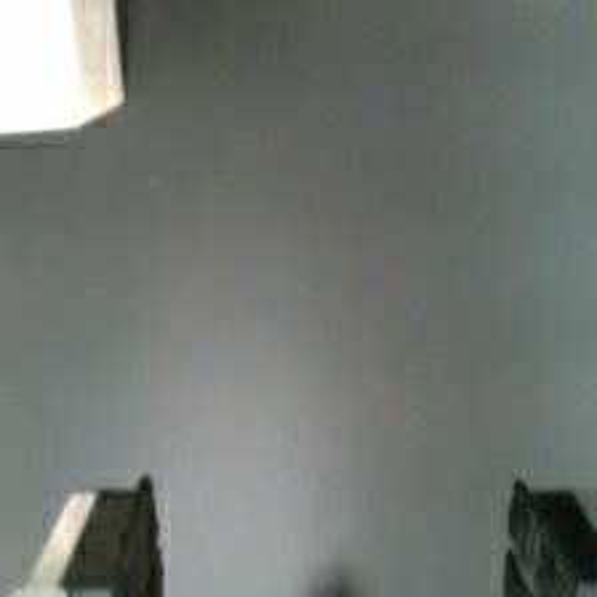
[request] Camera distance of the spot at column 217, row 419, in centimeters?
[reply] 15.8 centimeters
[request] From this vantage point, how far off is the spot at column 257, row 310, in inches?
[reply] 5.9 inches
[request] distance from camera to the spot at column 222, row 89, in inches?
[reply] 5.4 inches
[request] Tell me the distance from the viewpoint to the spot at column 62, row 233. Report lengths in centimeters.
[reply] 14.4 centimeters
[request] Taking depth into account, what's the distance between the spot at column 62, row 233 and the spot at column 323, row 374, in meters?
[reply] 0.095 meters
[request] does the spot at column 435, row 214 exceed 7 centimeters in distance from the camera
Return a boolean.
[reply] true
